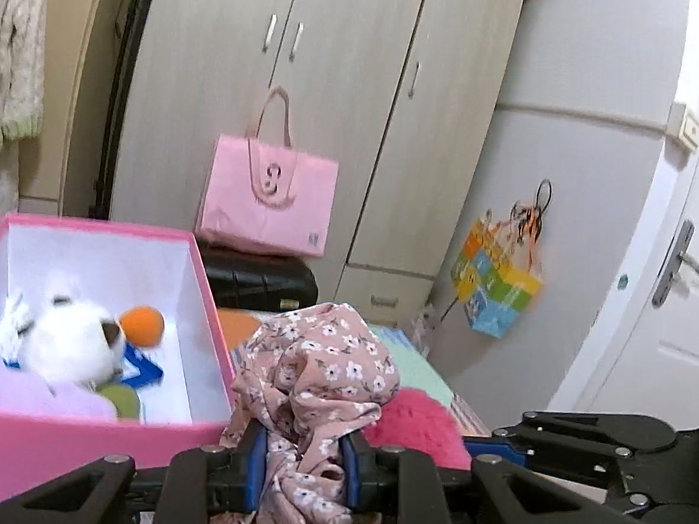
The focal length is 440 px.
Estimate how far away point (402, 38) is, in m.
0.99
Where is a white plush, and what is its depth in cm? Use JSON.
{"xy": [65, 347], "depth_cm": 26.7}
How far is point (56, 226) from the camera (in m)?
0.38
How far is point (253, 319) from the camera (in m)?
0.55
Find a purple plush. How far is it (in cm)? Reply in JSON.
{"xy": [6, 389], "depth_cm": 23.4}
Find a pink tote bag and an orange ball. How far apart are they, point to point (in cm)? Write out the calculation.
Pink tote bag: pixel (269, 197), depth: about 102.8 cm
Orange ball: pixel (144, 325), depth: about 40.8 cm
Offset across the image: about 31.8 cm
Depth offset = 102.8 - 40.8 = 62.0 cm
Distance = sqrt(offset across the image^2 + depth offset^2) = sqrt(31.8^2 + 62.0^2) = 69.7 cm
